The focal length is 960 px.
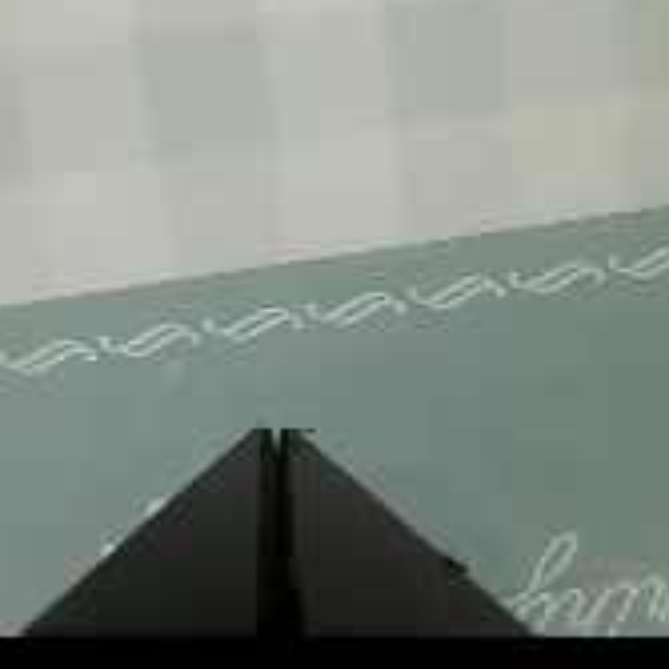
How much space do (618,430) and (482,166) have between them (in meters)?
0.11

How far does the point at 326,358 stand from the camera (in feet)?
1.07

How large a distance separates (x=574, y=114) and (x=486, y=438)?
0.375 feet

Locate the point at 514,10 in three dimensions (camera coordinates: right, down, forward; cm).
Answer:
(5.9, -10.7, 31.7)

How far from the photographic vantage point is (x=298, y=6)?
308mm

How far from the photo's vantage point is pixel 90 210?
0.31 metres

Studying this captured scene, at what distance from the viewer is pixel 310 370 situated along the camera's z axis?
1.073 feet

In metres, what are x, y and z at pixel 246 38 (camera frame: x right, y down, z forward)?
(-0.028, -0.095, 0.307)

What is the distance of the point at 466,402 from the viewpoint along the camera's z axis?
1.102ft

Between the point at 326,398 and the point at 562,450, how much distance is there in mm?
86

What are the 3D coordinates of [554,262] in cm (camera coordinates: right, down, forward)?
(7.5, -2.5, 33.2)

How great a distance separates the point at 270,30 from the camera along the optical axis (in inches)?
12.10

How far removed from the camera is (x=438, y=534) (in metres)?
0.34

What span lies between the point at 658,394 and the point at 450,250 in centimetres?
9.1

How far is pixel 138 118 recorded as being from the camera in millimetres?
306

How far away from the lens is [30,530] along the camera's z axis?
0.32 meters

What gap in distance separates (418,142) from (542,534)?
14.5 centimetres

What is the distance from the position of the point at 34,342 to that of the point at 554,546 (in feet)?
0.64
